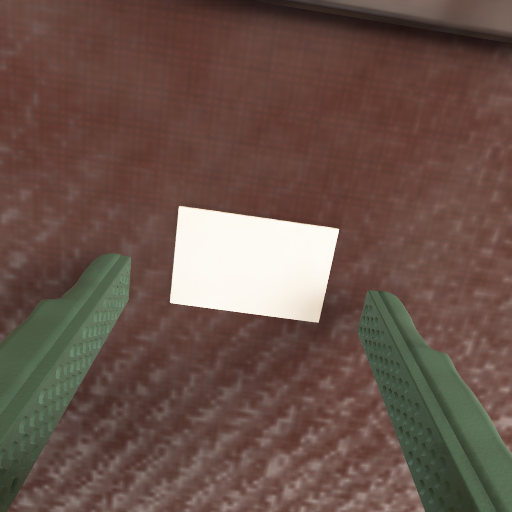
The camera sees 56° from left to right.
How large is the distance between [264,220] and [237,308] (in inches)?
1.49

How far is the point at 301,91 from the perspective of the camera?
16.4 cm

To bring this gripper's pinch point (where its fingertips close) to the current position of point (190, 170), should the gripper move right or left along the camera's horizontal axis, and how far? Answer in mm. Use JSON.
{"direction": "left", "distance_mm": 20}

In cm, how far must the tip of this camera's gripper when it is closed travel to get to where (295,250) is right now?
2.8

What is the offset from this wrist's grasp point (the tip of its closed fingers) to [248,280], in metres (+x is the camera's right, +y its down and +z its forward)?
(0.000, -0.004, 0.020)

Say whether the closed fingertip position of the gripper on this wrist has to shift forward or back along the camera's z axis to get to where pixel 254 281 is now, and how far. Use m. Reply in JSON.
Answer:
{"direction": "forward", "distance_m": 0.020}

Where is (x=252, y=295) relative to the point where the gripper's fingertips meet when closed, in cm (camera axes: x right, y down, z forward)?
(0.2, 0.2, 2.2)

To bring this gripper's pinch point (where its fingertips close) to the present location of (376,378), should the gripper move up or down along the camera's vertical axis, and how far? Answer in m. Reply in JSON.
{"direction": "down", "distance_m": 0.023}

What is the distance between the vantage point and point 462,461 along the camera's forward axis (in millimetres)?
93

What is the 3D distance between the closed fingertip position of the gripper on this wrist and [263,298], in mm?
24

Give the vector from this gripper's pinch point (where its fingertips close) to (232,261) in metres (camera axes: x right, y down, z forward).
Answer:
(-0.006, -0.011, 0.017)

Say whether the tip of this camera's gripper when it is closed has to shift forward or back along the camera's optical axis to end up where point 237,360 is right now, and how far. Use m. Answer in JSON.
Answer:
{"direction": "forward", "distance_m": 0.034}

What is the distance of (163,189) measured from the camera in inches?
6.93

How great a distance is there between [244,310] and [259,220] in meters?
0.04

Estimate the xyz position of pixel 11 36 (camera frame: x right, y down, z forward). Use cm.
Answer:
(-8.0, -7.2, 15.8)

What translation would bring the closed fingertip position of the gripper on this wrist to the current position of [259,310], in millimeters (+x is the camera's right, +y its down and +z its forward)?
(4, 8, 24)

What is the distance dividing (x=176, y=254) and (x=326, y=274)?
0.190ft

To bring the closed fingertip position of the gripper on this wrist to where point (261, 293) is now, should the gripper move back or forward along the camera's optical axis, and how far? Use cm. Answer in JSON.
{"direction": "forward", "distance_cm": 2.2}

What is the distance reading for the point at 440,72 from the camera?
0.16 metres

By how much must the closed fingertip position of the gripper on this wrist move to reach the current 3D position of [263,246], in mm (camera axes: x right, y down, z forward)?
(6, -17, 15)
